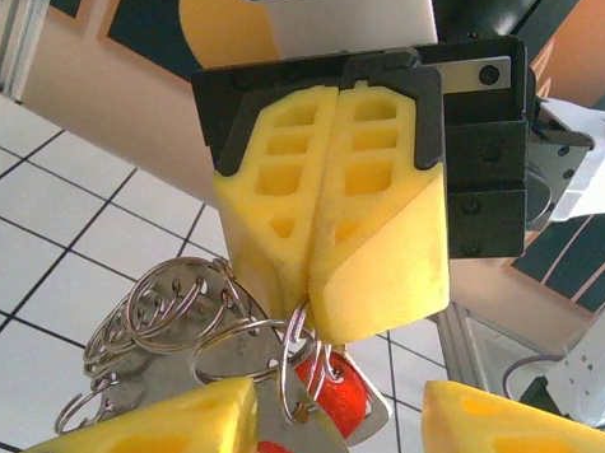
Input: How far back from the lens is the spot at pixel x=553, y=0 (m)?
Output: Around 0.204 m.
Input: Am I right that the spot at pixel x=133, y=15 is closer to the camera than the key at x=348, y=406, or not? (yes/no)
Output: No.
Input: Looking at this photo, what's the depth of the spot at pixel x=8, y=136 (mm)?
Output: Around 599 mm.
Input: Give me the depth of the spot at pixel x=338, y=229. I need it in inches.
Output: Around 3.7 in.
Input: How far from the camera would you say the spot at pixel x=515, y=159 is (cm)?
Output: Around 15.1 cm.
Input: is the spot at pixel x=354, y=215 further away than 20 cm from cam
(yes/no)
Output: No.
